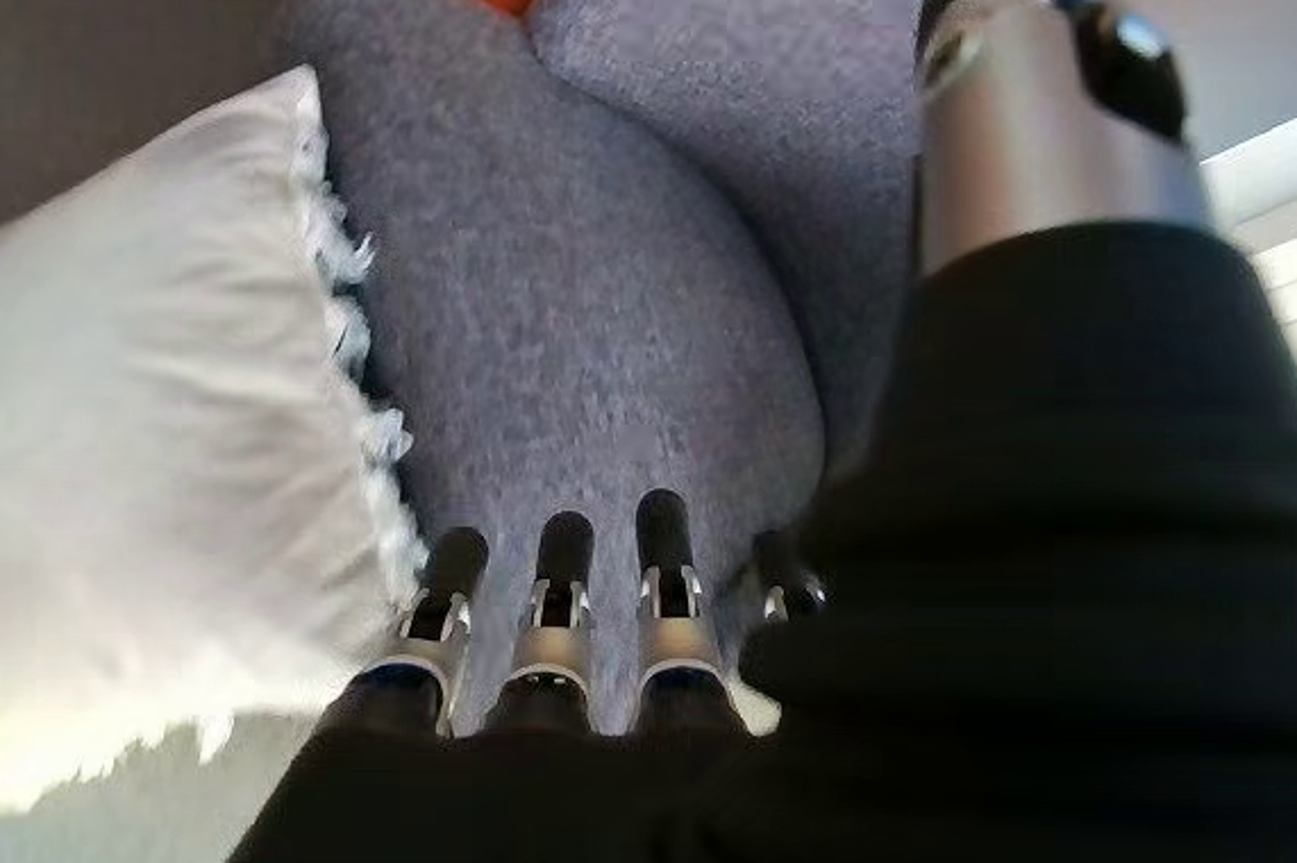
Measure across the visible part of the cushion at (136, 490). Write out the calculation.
True span ≈ 32.9 cm
Endpoints: (58, 199), (200, 727)
Apparent span = √((200 − 58)² + (727 − 199)²) = 547 px
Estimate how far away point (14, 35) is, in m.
0.69
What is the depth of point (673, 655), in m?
0.10
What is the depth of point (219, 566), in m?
0.36
